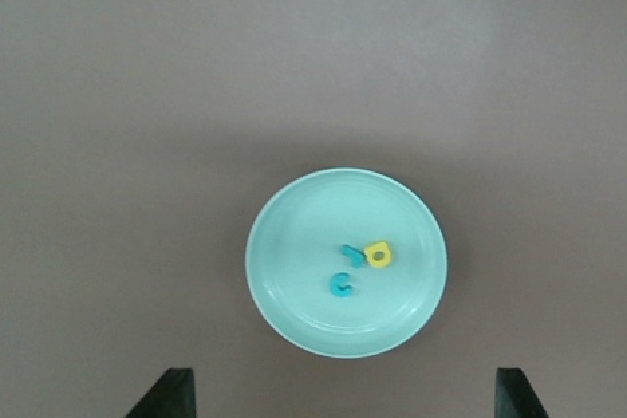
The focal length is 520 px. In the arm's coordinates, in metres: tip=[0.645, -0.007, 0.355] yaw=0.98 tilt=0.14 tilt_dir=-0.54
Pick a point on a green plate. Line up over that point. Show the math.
Green plate: pixel (326, 211)
Going straight down, the gripper lands at: (366, 164)
Gap right in the picture ~ -0.040 m
Gap up in the picture ~ -0.045 m
Picture right, in the arm's axes = (cos(yaw), sin(yaw)) = (cos(0.98), sin(0.98)) = (0.557, 0.830)
Picture up, in the arm's axes = (-sin(yaw), cos(yaw)) = (-0.830, 0.557)
Move = gap right * picture right + gap up * picture up = -0.040 * (0.557, 0.830) + (-0.045) * (-0.830, 0.557) = (0.015, -0.058) m
Target = tip + move = (0.645, -0.007) + (0.015, -0.058) = (0.660, -0.065) m
Length of the move = sqrt(0.015**2 + (-0.058)**2) = 0.060 m
Lined up already (within 0.02 m)? 0.060 >= 0.02, so no
